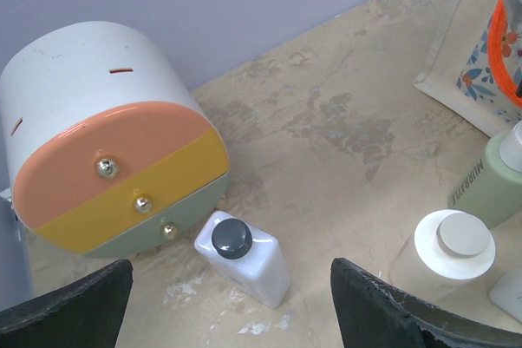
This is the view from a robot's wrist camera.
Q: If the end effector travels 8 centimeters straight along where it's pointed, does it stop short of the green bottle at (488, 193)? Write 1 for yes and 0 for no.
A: 1
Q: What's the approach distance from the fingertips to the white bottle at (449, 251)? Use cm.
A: About 8.6 centimeters
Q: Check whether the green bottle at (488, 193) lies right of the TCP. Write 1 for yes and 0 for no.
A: 1
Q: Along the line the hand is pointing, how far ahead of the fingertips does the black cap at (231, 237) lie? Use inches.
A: About 4.0 inches
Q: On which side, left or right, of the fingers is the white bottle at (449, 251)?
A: Right
